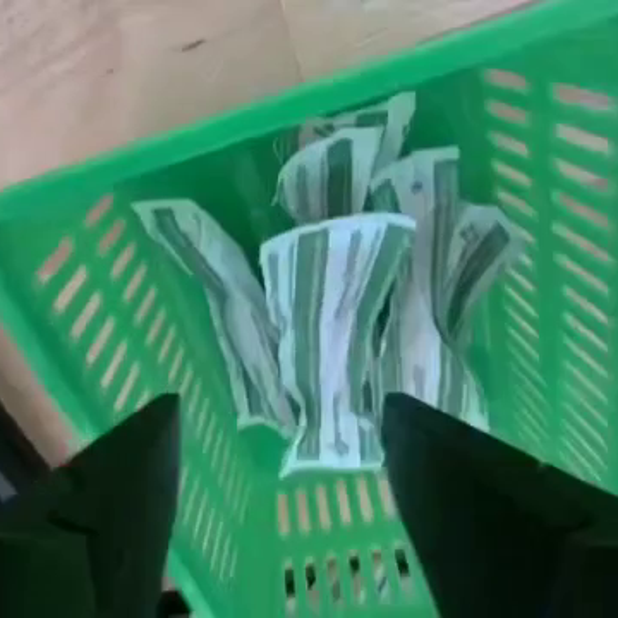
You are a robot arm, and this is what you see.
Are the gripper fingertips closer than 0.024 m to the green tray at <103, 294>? nope
